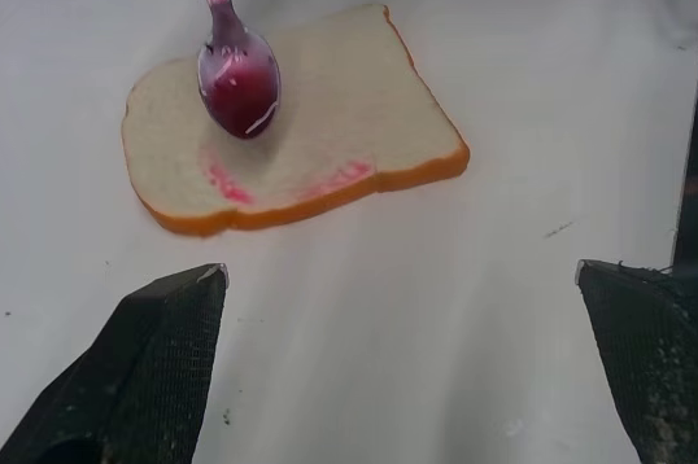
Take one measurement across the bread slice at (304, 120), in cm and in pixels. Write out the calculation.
Actual size ≈ 13.3 cm
Endpoints: (129, 169), (426, 86)
Size in the image = √((426 - 129)² + (169 - 86)²) = 308 px
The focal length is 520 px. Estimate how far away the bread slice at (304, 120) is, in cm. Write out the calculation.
Depth = focal length × actual size / size in the image = 520 × 13.3 / 308 = 22.5 cm
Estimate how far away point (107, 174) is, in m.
0.22
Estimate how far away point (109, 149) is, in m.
0.23
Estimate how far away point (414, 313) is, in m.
0.19
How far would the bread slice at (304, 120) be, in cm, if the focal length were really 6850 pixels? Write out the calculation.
Depth = focal length × actual size / size in the image = 6850 × 13.3 / 308 = 295.8 cm
